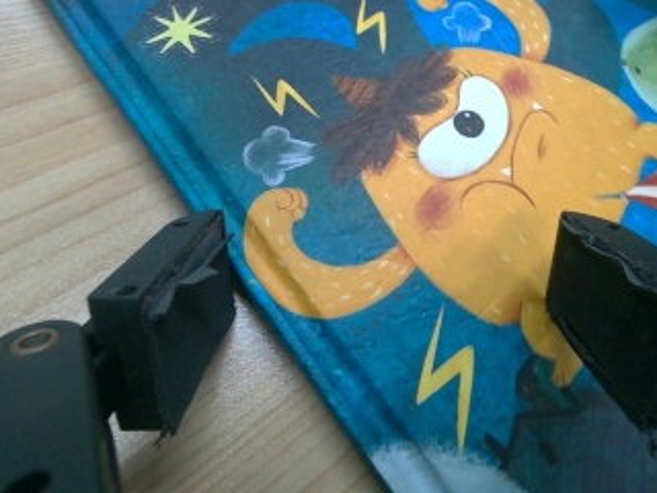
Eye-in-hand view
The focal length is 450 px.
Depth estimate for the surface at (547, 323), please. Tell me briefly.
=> From the lens, the surface at (547, 323) is about 9.3 centimeters away.
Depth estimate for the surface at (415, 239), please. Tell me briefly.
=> From the lens, the surface at (415, 239) is about 9.7 centimeters away.
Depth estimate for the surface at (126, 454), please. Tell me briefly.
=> From the lens, the surface at (126, 454) is about 8.7 centimeters away.
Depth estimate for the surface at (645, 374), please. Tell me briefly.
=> From the lens, the surface at (645, 374) is about 6.6 centimeters away.
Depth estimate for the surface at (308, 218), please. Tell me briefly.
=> From the lens, the surface at (308, 218) is about 9.6 centimeters away.
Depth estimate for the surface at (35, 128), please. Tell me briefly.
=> From the lens, the surface at (35, 128) is about 11.6 centimeters away.
